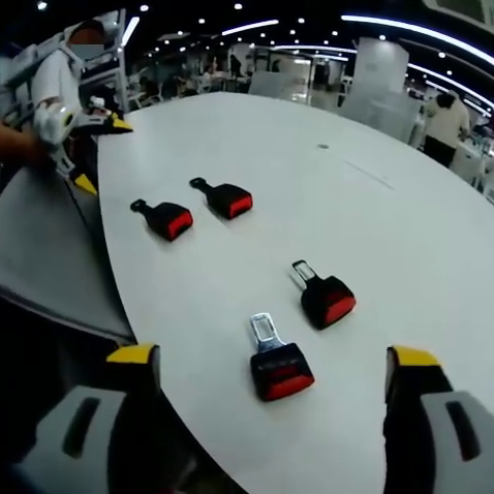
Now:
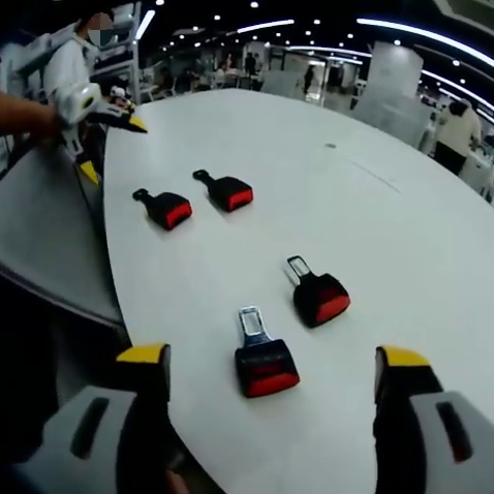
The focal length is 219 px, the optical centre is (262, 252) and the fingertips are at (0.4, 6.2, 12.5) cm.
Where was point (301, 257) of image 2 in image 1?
[305, 262]
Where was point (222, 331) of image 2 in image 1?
[233, 338]
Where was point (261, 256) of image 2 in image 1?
[265, 263]
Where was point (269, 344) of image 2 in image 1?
[282, 349]
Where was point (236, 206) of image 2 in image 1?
[236, 213]
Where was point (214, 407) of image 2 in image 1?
[232, 413]
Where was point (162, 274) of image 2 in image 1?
[168, 286]
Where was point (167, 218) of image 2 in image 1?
[169, 229]
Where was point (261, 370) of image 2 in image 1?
[277, 374]
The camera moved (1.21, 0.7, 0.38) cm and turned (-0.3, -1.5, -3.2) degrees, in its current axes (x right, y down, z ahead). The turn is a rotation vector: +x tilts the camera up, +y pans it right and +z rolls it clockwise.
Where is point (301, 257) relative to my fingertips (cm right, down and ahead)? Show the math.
Same point in image 1: (305, 262)
Lens distortion: small
Corrected for the turn = (305, 262) rotated by (0.3, 1.5, 3.2) degrees = (310, 263)
Shift in x = 310 - 301 = 9 px, too small to triangulate
Estimated depth ≈ 26.5 cm
Right of the camera = (x - centre x) × depth / focal length = (301 - 262) × 26.5 / 219 = 4.7 cm
Down from the camera = (y - centre y) × depth / focal length = (257 - 252) × 26.5 / 219 = 0.6 cm
Offset = (right, down, depth) - fingertips = (4.7, 0.6, 26.5) - (0.4, 6.2, 12.5) = (4.3, -5.6, 14.0) cm
Between the fingers? no
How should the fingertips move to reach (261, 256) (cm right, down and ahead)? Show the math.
Same point in image 1: (265, 263)
Lens distortion: small
Corrected for the turn = (265, 263) rotated by (0.3, 1.5, 3.2) degrees = (270, 262)
Shift in x = 270 - 261 = 9 px, too small to triangulate
Estimated depth ≈ 27.4 cm
Right of the camera = (x - centre x) × depth / focal length = (261 - 262) × 27.4 / 219 = -0.1 cm
Down from the camera = (y - centre y) × depth / focal length = (256 - 252) × 27.4 / 219 = 0.5 cm
Offset = (right, down, depth) - fingertips = (-0.1, 0.5, 27.4) - (0.4, 6.2, 12.5) = (-0.5, -5.7, 14.9) cm
Between the fingers? no
